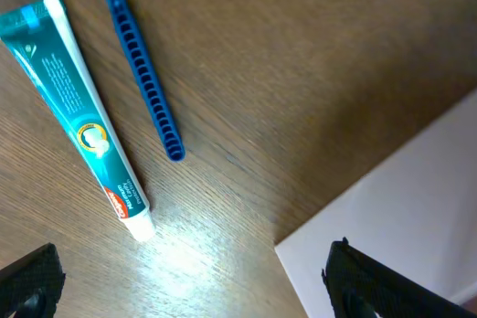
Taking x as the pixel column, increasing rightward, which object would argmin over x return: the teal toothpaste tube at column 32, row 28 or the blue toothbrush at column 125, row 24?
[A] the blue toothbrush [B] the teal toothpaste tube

[B] the teal toothpaste tube

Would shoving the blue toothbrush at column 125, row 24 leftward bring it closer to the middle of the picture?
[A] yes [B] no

[B] no

